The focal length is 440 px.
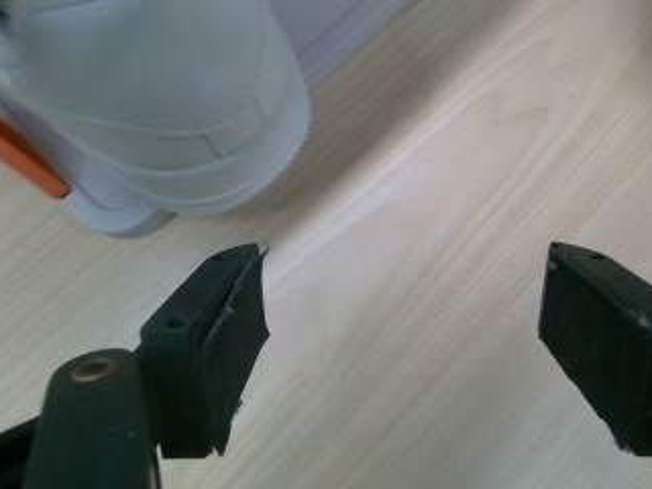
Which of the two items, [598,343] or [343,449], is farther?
[343,449]

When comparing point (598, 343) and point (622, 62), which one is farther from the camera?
point (622, 62)

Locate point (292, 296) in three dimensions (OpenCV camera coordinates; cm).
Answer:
(-1.4, 2.2, 18.8)

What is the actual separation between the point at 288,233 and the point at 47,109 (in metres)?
0.097

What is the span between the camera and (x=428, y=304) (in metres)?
0.183

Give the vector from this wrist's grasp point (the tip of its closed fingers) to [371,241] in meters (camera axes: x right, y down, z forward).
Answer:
(0.001, -0.008, 0.078)

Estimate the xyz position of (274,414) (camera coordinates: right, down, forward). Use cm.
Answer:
(-2.1, 6.9, 18.0)

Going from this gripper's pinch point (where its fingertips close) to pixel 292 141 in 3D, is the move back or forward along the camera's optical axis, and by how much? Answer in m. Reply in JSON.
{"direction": "forward", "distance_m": 0.054}

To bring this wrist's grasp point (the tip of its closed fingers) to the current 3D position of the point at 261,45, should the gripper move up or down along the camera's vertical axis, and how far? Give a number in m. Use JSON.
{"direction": "up", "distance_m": 0.062}

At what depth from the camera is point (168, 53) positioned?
10.5cm

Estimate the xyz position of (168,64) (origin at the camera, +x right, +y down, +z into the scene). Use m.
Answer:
(-0.037, -0.043, 0.106)

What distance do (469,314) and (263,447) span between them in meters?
0.100

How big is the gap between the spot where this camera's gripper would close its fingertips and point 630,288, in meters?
0.051

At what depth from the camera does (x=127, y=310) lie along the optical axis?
0.627 ft

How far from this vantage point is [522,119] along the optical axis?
0.194m

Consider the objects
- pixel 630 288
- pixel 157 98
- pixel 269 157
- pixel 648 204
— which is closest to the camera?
pixel 630 288

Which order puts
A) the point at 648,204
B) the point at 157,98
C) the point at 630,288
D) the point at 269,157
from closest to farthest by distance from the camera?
the point at 630,288 → the point at 157,98 → the point at 269,157 → the point at 648,204

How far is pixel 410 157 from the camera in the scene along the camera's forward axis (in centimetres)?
19.5

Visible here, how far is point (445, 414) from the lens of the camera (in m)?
0.175

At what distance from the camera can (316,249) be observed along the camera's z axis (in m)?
0.191

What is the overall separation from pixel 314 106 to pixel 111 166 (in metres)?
0.092

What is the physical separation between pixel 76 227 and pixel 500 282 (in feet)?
0.604

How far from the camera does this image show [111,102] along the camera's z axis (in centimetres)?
11.2

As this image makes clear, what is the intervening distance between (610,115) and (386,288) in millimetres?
131

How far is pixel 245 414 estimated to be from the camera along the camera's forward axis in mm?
181

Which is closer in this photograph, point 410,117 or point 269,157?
point 269,157

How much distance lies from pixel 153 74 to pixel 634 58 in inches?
8.34
